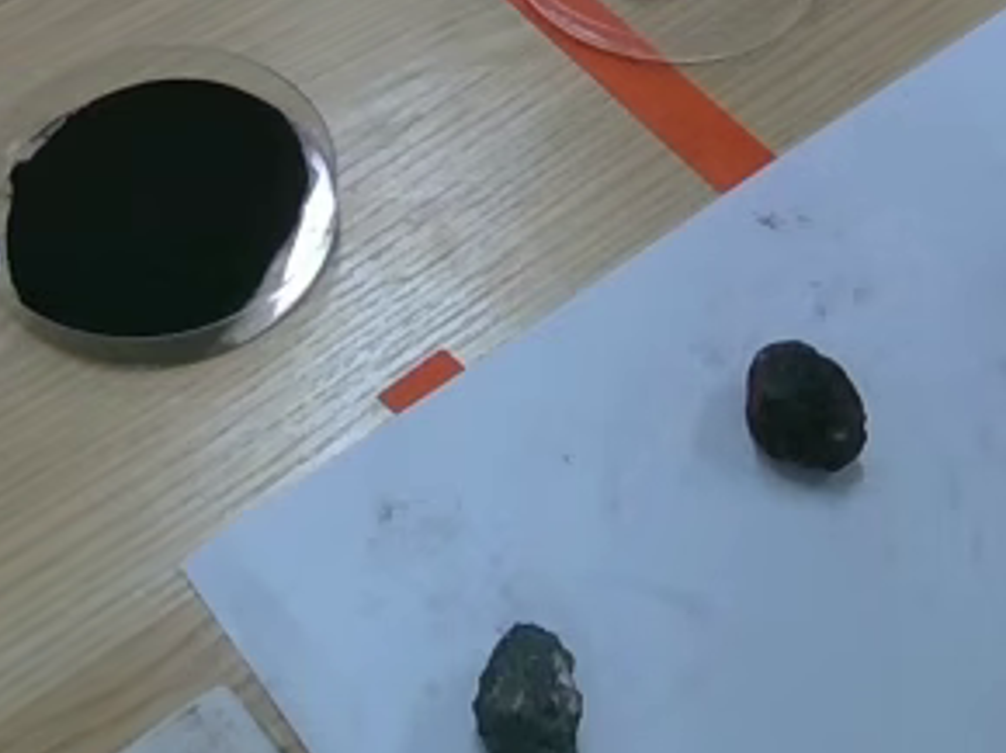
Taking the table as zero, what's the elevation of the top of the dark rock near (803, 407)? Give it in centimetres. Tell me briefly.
Its top is 1.6cm up.
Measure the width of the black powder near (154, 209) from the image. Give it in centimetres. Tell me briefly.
It measures about 6.9cm.
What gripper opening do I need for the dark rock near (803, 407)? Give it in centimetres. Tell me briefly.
Close to 2.3cm.
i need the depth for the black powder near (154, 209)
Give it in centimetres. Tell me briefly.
Maybe 32.6cm.
